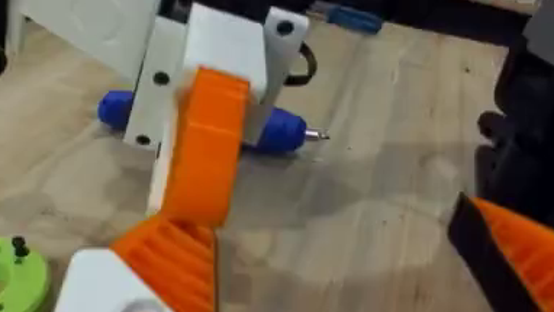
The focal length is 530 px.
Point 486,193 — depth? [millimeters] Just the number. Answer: 472
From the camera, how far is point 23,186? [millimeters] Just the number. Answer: 421
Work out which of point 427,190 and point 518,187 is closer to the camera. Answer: point 518,187
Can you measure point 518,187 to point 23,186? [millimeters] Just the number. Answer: 401
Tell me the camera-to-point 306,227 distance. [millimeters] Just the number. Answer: 441
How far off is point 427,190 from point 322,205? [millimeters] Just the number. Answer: 110
